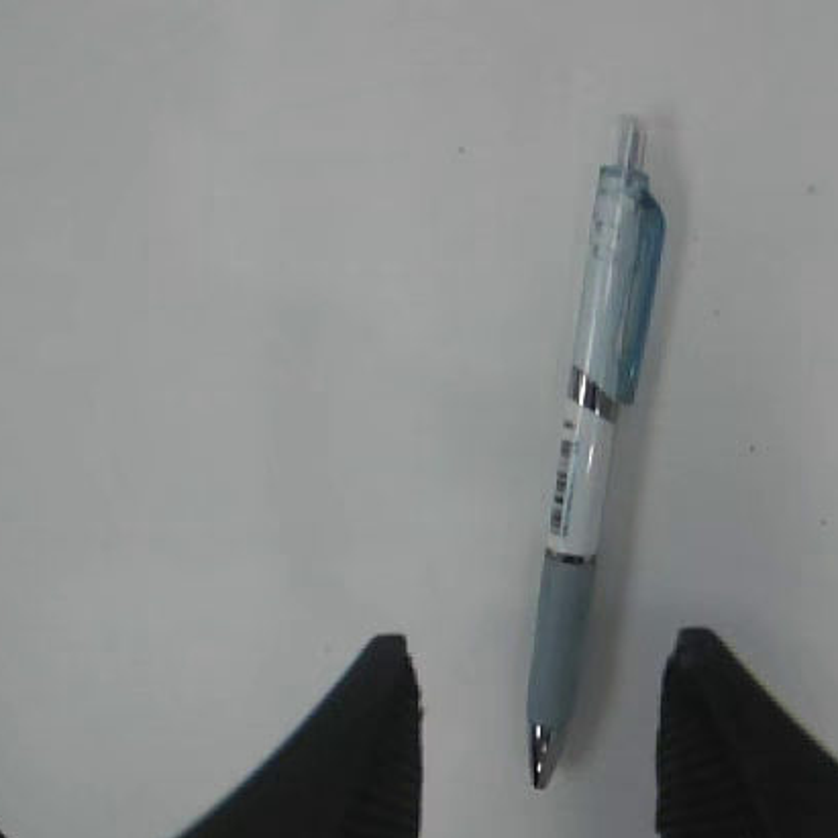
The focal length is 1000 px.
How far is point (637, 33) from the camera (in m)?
0.216
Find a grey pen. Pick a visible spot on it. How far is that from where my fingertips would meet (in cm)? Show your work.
Where the fingertips would meet: at (534, 660), depth ≈ 12.1 cm
Grey pen: at (624, 253), depth ≈ 21.3 cm
Ahead = object depth - fingertip depth = 21.3 - 12.1 = 9.2 cm
Right of the fingertips ≈ 1.8 cm
Down from the fingertips ≈ -6.7 cm
Total distance = sqrt(ahead^2 + right^2 + down^2) = sqrt(9.2^2 + 1.8^2 + (-6.7)^2) = 11.5 cm
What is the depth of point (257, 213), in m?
0.230
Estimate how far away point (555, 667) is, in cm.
22.4
